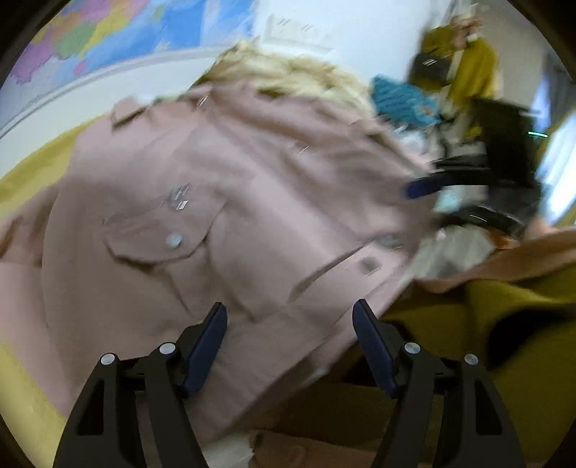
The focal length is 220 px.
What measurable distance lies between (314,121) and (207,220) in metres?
0.26

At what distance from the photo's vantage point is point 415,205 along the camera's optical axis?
24.3cm

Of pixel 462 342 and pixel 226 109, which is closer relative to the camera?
pixel 462 342

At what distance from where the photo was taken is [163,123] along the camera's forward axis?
287 mm

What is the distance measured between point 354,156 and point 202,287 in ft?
0.86

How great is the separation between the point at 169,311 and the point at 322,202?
0.19m

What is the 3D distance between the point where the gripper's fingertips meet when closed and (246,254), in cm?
6.1

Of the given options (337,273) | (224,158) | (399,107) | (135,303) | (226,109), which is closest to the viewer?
(135,303)

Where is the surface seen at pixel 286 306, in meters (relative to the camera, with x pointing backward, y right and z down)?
(-0.148, 0.000, 0.041)

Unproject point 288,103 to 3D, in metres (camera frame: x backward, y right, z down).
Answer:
(-0.352, 0.002, -0.267)

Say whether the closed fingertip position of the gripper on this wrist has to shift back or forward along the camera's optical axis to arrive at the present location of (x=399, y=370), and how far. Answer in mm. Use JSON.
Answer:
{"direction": "back", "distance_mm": 68}

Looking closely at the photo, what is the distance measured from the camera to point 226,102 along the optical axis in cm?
32.2

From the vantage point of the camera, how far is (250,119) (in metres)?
0.32

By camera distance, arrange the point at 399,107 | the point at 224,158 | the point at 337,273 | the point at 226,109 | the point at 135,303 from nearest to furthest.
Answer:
1. the point at 135,303
2. the point at 337,273
3. the point at 224,158
4. the point at 226,109
5. the point at 399,107

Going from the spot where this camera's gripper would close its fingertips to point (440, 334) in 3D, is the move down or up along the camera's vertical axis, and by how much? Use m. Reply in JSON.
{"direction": "down", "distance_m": 0.053}

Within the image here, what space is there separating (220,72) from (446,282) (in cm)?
52.2

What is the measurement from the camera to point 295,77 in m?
0.38

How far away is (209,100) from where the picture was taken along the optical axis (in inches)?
12.95

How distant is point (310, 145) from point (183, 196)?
0.20 meters

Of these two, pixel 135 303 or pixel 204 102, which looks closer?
pixel 135 303

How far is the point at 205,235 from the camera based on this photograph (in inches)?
6.99

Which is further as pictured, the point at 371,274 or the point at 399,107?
the point at 399,107

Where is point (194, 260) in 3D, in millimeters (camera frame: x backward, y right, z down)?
(-162, -72, 11)

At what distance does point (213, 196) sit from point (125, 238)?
96mm

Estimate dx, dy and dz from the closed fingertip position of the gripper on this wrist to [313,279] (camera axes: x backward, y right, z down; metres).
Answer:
(-0.042, 0.021, -0.008)

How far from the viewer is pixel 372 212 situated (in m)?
0.24

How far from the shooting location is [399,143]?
36.5 cm
